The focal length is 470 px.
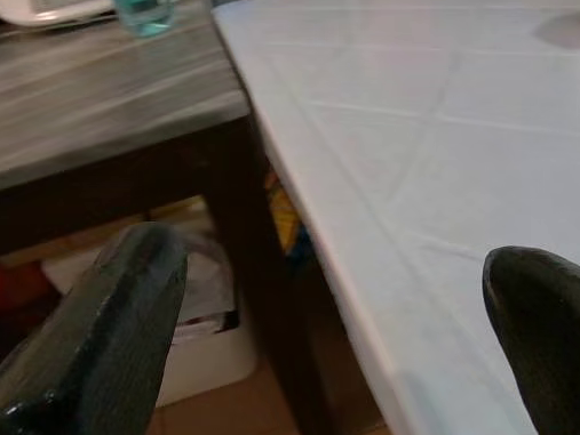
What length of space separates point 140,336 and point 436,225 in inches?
6.59

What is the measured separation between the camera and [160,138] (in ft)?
1.254

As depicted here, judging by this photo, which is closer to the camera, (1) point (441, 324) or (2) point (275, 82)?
(1) point (441, 324)

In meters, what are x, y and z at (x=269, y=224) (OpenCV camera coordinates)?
(-0.020, 0.007, 0.482)

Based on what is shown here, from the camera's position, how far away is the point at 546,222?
20.1cm

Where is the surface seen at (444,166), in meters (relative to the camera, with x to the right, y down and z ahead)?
(0.083, -0.028, 0.248)

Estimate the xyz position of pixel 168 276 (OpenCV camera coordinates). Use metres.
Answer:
(-0.023, 0.011, 0.090)

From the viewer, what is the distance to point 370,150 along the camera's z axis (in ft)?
0.905

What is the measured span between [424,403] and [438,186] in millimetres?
119

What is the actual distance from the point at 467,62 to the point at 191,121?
0.216 metres

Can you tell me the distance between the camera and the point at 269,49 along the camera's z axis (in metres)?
0.452

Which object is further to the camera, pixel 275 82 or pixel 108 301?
pixel 275 82

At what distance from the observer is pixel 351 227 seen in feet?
0.740

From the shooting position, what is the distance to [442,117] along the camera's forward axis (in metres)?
0.288

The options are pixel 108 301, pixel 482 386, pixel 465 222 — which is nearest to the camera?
pixel 108 301

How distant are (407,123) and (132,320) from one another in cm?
25.0

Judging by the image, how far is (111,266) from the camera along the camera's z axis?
0.080 metres

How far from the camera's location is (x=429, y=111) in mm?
297

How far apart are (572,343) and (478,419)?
0.086 metres

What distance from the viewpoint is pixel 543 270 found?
0.269 feet

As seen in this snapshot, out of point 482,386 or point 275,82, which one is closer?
point 482,386

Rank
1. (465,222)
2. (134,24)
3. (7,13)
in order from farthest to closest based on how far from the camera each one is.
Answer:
(7,13) > (134,24) > (465,222)

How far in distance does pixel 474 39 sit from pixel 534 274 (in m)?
0.342
